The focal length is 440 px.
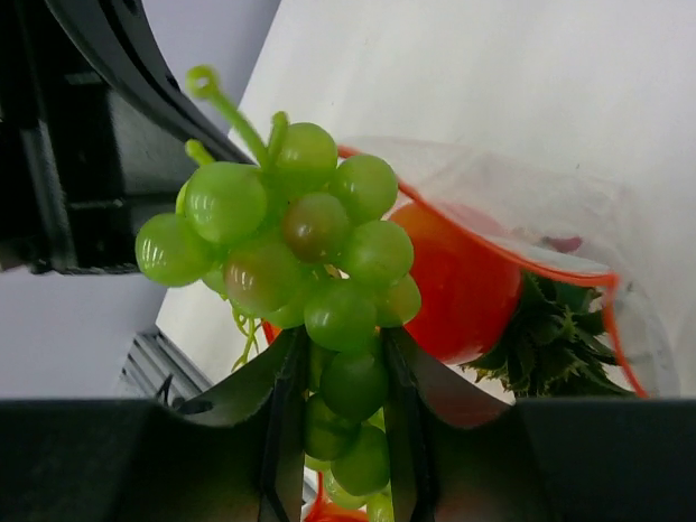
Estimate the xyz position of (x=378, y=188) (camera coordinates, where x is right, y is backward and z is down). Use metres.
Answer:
(0.009, -0.124, -0.020)

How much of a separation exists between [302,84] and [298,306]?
2.013 ft

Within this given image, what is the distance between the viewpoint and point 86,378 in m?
0.78

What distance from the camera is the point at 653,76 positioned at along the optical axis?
34.3 cm

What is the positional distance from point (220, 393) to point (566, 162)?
1.229ft

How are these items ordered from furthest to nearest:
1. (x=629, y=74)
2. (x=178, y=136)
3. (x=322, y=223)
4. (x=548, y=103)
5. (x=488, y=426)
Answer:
(x=548, y=103), (x=629, y=74), (x=178, y=136), (x=322, y=223), (x=488, y=426)

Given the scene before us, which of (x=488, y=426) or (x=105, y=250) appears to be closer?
(x=488, y=426)

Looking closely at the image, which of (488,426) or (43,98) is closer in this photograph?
(488,426)

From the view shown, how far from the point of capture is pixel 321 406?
116mm

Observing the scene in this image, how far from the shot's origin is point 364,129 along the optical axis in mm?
548

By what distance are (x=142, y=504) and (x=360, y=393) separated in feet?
0.27

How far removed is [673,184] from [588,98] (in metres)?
0.11

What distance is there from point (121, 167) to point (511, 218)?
0.33m

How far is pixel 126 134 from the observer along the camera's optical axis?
143mm

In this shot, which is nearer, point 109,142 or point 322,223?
point 322,223

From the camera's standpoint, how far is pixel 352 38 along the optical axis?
61.1cm

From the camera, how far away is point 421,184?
1.489ft

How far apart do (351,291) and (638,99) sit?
0.35 metres

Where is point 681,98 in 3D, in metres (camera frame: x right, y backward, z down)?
(0.251, -0.327, -0.123)

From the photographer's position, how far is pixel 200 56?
754 mm

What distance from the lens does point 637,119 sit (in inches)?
13.51

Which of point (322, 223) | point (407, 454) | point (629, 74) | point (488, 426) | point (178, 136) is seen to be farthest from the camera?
point (629, 74)

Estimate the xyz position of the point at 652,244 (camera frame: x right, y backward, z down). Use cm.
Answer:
(22.2, -31.5, -1.2)
